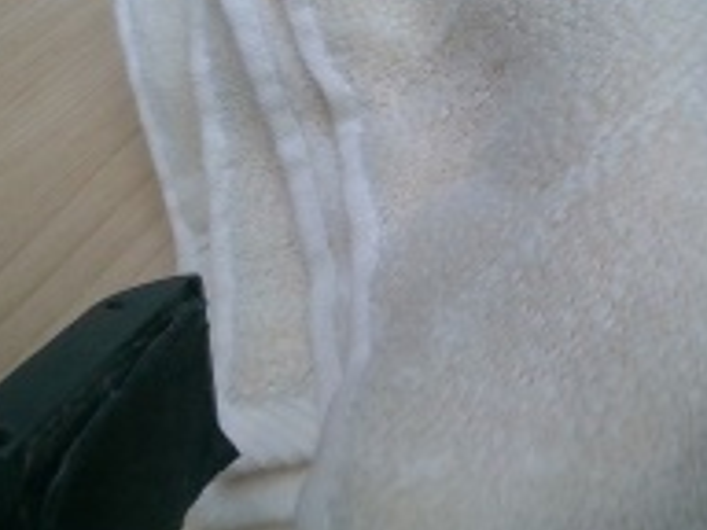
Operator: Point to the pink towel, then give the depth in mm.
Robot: No pink towel in view, so I can't say.
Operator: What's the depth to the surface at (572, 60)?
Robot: 137 mm.
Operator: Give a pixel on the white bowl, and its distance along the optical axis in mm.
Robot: There isn't a white bowl in this view.
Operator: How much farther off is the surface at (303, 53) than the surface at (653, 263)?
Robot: 69 mm.
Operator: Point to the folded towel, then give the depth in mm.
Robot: (546, 252), 119 mm
